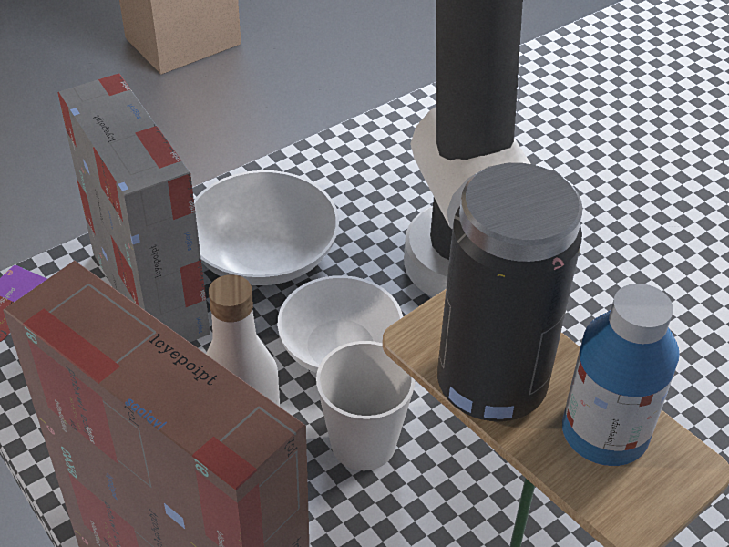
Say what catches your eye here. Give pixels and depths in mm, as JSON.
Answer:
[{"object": "bottle", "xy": [621, 377], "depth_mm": 576}, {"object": "cup", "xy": [363, 393], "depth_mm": 969}]

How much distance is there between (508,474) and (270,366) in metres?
0.248

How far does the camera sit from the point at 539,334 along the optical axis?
0.591 meters

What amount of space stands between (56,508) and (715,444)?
567mm

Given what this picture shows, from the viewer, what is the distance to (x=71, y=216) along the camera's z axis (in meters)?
2.054

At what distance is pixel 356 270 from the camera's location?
111.7 cm

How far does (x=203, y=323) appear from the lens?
3.410 ft

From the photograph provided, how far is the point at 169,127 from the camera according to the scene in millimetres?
2238

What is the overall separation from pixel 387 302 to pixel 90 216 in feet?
0.961

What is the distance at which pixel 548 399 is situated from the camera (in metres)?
0.661

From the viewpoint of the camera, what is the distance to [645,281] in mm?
1115

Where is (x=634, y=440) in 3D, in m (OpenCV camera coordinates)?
(0.148, 0.092, 0.614)

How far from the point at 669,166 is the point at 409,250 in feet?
1.119

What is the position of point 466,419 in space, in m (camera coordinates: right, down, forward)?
(0.059, 0.085, 0.652)

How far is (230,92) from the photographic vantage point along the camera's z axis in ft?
7.610

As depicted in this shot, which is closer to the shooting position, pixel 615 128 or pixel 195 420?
pixel 195 420

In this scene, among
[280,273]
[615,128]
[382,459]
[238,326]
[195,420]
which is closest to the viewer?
[195,420]

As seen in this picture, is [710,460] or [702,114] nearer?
[710,460]
